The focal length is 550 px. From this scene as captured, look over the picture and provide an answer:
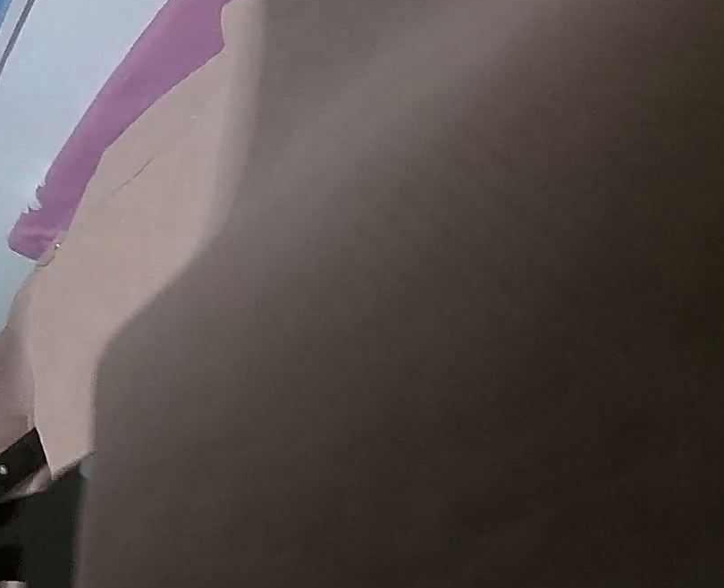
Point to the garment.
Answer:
(545, 277)

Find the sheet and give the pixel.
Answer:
(134, 98)

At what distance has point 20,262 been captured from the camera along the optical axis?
67.3 cm

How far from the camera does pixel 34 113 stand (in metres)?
0.42

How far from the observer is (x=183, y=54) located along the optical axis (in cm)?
34.8

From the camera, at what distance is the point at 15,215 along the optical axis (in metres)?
0.57

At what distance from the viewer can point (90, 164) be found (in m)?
0.46

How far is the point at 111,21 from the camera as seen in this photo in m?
0.34

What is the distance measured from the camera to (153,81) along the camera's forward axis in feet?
1.21
